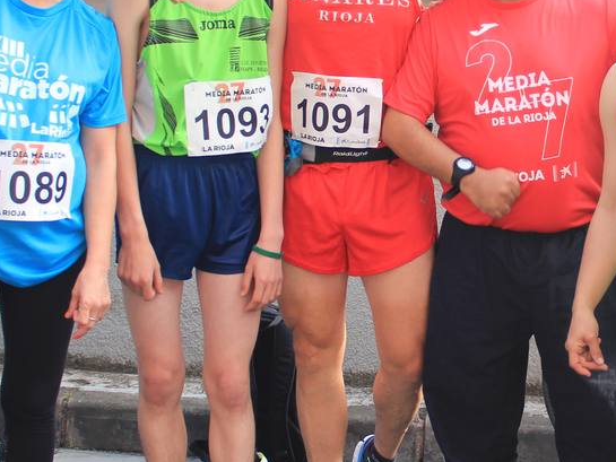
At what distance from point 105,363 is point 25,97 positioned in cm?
250

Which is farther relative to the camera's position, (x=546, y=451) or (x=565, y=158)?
(x=546, y=451)

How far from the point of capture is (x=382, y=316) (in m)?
3.73

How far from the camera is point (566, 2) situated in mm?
3480

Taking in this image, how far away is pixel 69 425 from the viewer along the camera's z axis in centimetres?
510

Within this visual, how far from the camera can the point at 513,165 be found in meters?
3.42

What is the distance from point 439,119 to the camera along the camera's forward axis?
3546mm

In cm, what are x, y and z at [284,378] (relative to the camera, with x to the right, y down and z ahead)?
(-8, 52, 454)

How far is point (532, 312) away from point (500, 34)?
0.76 m

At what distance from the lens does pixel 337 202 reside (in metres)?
3.61

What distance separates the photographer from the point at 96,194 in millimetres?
3394

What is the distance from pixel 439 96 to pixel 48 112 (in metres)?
1.02

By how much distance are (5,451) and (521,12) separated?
181 centimetres

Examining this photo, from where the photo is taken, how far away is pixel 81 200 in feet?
11.2

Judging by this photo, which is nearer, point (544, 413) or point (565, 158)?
point (565, 158)

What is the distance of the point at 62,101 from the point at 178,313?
2.22ft

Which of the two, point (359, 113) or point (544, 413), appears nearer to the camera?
point (359, 113)

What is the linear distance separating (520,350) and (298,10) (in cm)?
114

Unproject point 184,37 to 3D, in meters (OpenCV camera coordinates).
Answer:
(-0.32, -0.51, 3.49)

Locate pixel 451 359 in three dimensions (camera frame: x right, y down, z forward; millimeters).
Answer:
(403, 363, 3614)

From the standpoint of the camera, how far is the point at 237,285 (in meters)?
3.61
